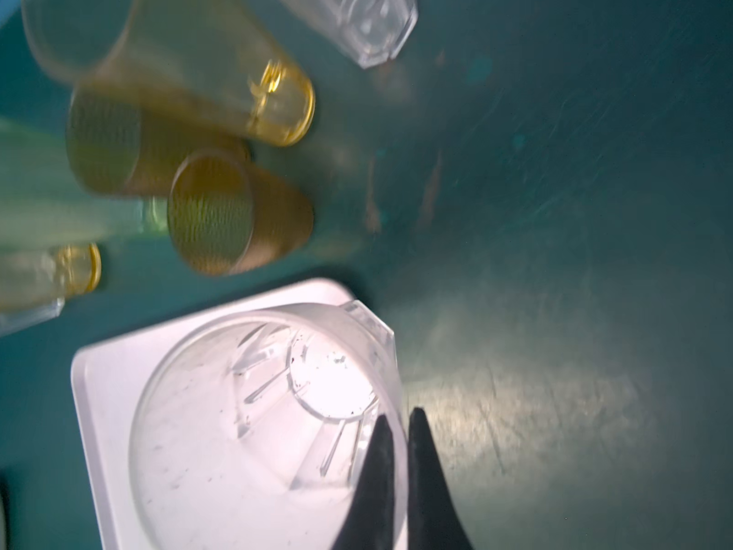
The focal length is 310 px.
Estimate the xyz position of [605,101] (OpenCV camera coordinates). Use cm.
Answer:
(14.4, -9.7, 16.8)

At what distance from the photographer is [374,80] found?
0.226 m

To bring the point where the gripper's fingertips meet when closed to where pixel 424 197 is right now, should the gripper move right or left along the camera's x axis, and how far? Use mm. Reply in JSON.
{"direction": "right", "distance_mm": 36}

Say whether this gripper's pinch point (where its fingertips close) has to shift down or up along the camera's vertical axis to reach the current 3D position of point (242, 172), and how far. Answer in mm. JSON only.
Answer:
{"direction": "up", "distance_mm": 101}

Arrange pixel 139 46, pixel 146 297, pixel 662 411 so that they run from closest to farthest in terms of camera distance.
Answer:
pixel 139 46, pixel 662 411, pixel 146 297

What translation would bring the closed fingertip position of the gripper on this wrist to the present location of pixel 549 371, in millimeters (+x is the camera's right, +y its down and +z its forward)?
(113, 15, 99)

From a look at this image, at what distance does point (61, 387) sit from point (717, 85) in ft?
2.231

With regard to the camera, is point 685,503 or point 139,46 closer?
point 139,46

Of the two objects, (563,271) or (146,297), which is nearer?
(563,271)

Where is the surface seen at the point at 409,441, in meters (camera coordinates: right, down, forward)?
(0.011, 0.039, 0.081)

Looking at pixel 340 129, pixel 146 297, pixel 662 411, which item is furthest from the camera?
pixel 146 297

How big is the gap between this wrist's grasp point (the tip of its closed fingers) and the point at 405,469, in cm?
1.9

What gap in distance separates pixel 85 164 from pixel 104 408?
299mm

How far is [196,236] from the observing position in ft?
0.734

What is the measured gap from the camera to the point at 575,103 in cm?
17.5

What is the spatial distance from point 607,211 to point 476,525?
0.717ft

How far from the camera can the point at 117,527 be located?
401mm

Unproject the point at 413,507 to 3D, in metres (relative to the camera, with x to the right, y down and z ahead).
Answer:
(0.010, 0.044, 0.065)

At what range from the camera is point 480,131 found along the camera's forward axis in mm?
199

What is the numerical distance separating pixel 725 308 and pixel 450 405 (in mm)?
168

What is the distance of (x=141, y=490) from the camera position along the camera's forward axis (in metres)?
0.100

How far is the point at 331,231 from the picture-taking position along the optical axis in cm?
25.3

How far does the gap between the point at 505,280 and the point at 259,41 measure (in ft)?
0.683

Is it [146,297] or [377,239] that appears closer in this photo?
[377,239]

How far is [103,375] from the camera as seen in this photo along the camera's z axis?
0.389 m

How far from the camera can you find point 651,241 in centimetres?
16.7

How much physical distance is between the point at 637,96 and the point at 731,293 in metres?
0.114
